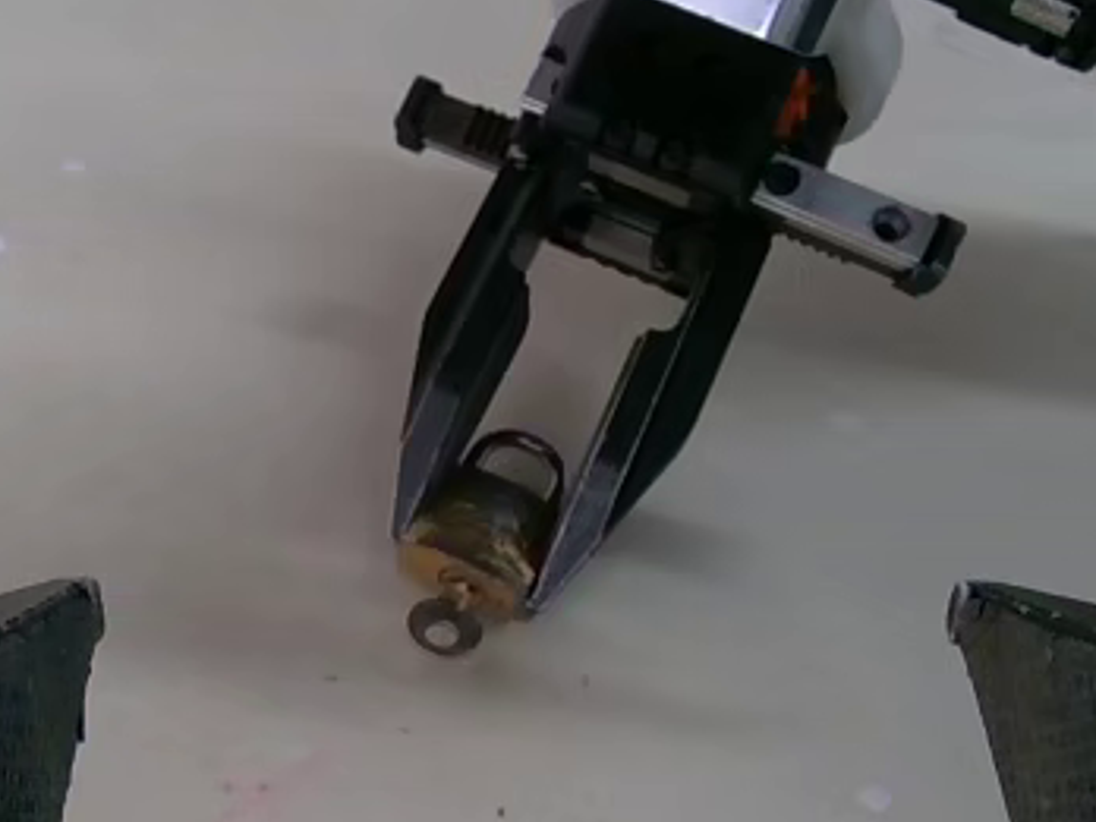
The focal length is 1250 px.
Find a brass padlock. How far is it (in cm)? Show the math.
Location: (480, 540)
Endpoints: (418, 518), (541, 567)
Span in pixels = √((541 - 418)² + (567 - 518)²) = 132 px
True span ≈ 2.2 cm
Distance = focal length × true span / span in pixels = 1250 × 2.2 / 132 = 20.8 cm
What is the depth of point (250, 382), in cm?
23.5
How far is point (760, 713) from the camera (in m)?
0.198
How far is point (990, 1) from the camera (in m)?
0.192
